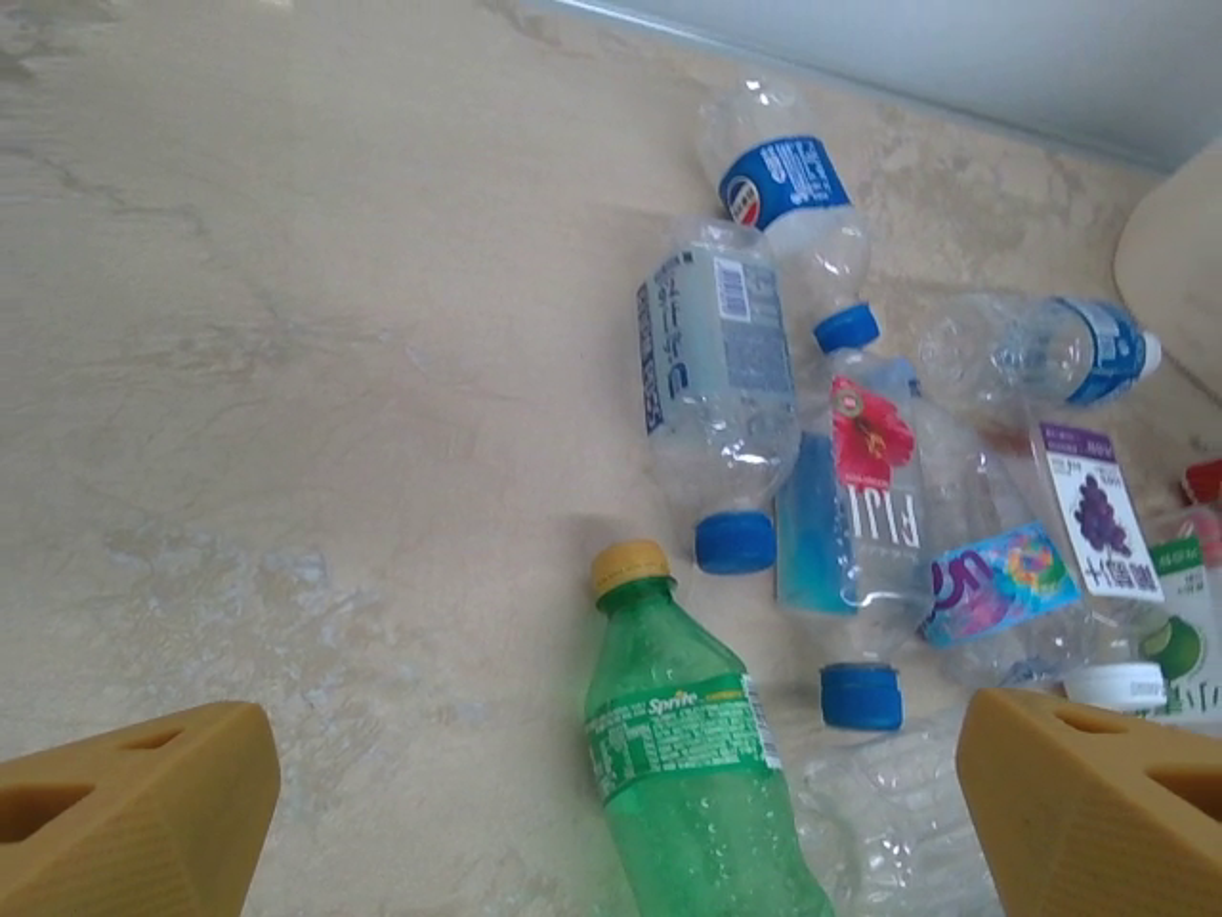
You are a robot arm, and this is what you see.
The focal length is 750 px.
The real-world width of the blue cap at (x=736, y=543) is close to 3.2 centimetres.
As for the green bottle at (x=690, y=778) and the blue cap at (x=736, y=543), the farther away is the blue cap.
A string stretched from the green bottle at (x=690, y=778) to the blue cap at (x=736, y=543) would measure 9.7 centimetres.
